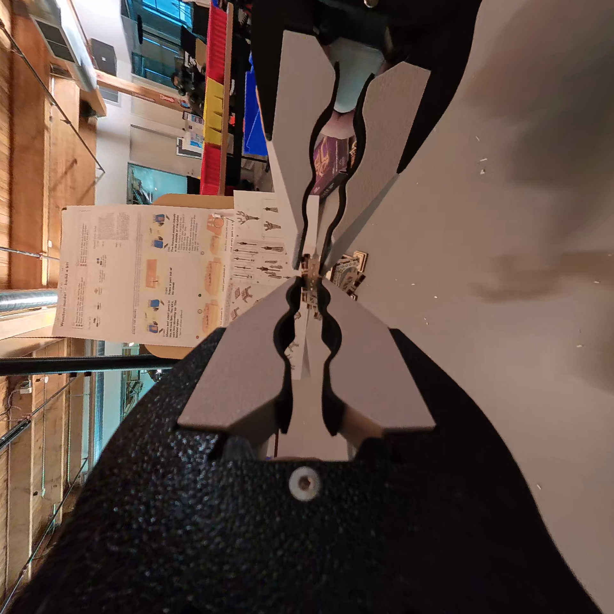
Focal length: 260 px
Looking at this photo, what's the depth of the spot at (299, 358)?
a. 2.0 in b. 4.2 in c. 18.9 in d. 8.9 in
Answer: c
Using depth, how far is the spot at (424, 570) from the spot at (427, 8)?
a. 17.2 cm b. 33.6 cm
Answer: a
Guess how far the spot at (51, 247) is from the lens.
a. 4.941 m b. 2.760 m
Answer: a
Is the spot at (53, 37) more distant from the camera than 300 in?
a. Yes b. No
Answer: b
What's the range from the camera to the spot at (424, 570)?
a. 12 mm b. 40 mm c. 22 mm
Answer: b
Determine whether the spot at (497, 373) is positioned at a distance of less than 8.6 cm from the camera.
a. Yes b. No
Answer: b
